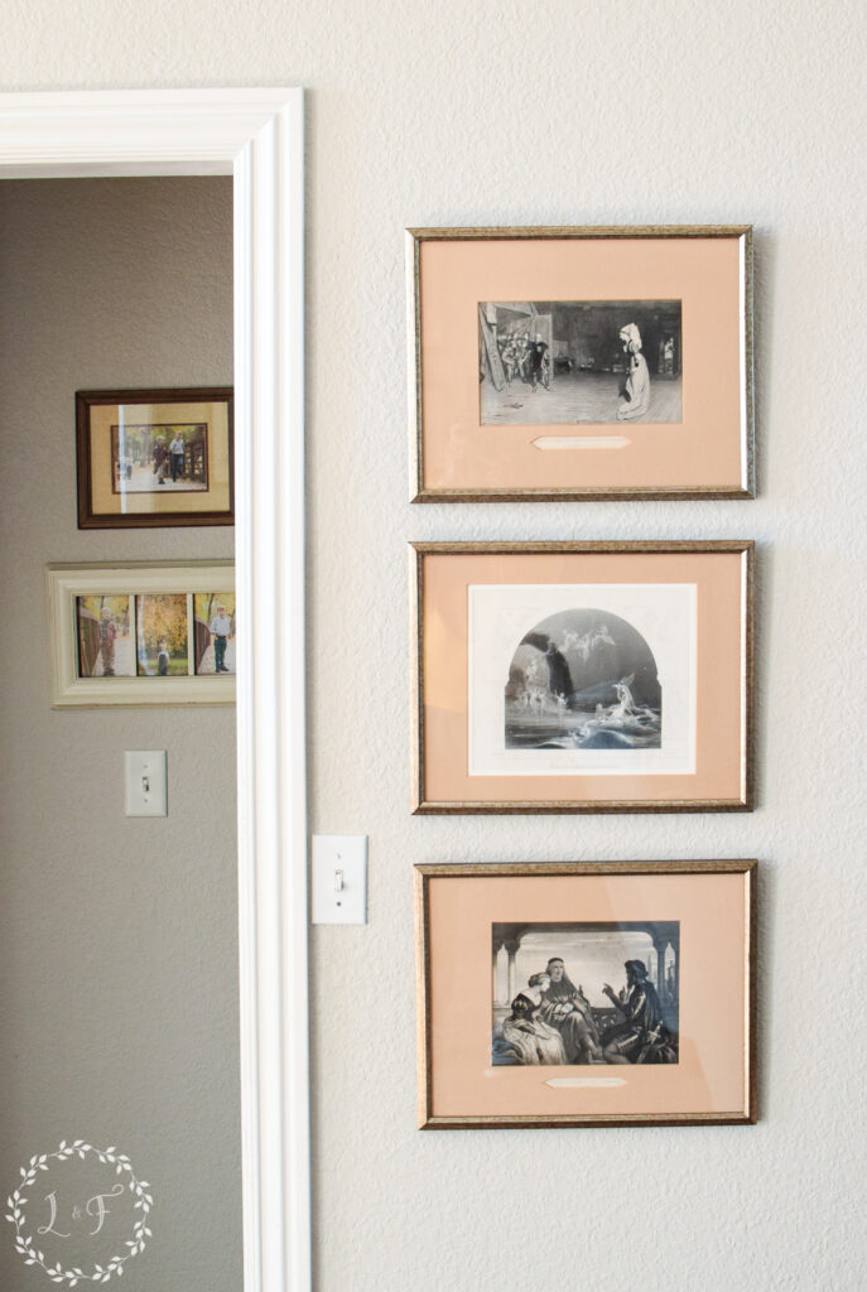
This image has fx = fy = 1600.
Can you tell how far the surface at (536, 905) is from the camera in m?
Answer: Roughly 2.10 m
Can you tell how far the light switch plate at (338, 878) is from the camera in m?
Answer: Roughly 2.10 m
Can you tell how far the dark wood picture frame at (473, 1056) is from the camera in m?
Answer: Roughly 2.11 m
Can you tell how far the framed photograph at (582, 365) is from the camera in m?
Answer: Roughly 2.08 m
